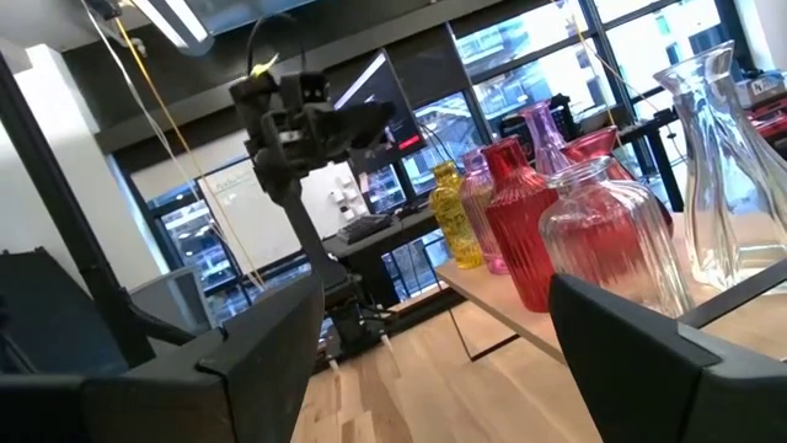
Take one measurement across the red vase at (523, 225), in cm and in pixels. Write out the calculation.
True size ≈ 12.8 cm
Edge pixels: (518, 141), (528, 308)
Size in the image = √((528 − 518)² + (308 − 141)²) = 167 px
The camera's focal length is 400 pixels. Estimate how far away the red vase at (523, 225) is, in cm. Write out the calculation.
Depth = focal length × true size ÷ size in the image = 400 × 12.8 ÷ 167 = 30.7 cm
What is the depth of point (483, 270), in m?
0.453
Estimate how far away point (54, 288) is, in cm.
280.3
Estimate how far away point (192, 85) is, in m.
3.363
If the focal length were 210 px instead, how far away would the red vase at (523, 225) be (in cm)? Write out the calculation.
Depth = focal length × true size ÷ size in the image = 210 × 12.8 ÷ 167 = 16.1 cm
